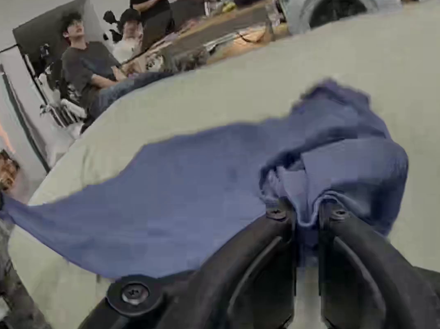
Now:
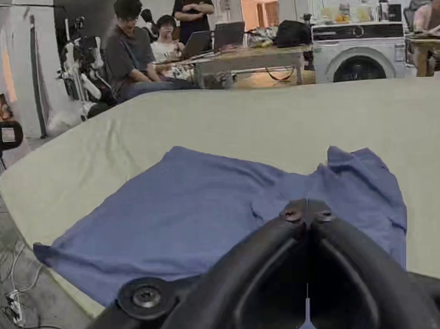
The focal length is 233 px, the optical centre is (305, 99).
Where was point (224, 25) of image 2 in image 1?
[180, 1]
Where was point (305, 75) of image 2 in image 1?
[280, 28]
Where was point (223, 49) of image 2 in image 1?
[185, 26]
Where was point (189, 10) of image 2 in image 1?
out of view
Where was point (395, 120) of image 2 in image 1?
[387, 62]
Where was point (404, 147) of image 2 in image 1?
[405, 98]
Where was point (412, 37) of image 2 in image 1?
out of view
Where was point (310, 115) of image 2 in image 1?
[282, 76]
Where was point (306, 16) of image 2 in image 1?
out of view
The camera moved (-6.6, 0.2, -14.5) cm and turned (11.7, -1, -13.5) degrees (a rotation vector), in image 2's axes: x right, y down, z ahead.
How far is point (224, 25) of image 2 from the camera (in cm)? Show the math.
In image 1: (180, 1)
Lens distortion: too large to triangulate
Depth by eye ≈ 163.4 cm
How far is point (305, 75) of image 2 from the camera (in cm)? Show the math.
In image 1: (280, 28)
Lens distortion: small
Without the rotation = (280, 28) rotated by (-11.7, 1, 13.5) degrees = (296, 74)
Shift in x = 296 - 305 = -9 px, too small to triangulate
Depth by eye ≈ 156.1 cm
